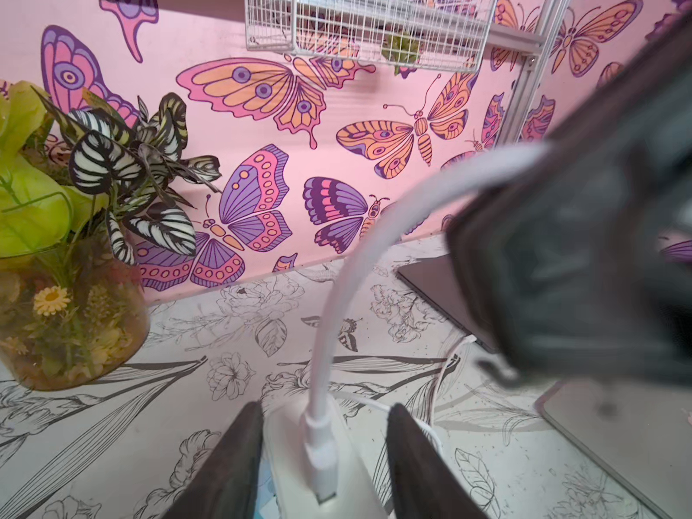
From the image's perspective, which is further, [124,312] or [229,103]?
[229,103]

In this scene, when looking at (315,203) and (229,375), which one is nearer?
(229,375)

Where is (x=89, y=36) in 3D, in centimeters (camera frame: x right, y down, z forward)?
(-28.4, -23.1, 29.8)

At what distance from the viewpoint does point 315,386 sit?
7.1 centimetres

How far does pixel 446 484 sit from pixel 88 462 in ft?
1.145

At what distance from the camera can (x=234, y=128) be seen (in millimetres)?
423

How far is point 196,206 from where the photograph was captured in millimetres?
438

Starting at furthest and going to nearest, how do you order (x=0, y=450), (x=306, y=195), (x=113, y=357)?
(x=306, y=195)
(x=113, y=357)
(x=0, y=450)

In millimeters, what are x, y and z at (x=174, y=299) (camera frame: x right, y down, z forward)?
(-285, 62, 461)

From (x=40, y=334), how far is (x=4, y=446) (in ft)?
0.326

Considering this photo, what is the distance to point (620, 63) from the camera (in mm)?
592

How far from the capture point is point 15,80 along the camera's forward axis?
27.8 cm

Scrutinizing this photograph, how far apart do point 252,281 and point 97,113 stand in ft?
1.024

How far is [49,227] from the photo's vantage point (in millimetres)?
229

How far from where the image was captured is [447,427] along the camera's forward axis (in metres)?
0.338

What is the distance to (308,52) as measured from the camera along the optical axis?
13.03 inches

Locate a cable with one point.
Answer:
(347, 278)

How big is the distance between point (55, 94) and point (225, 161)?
19.6cm
